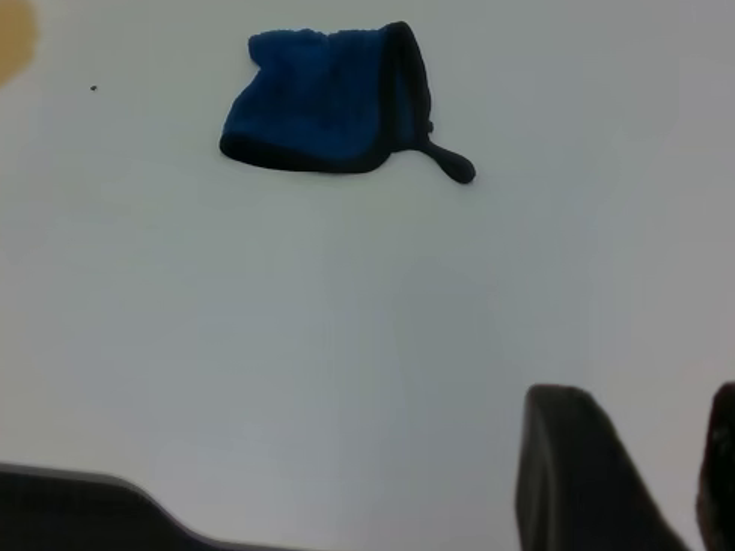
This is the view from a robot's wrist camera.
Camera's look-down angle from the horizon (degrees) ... 62°
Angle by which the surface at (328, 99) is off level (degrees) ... 8°
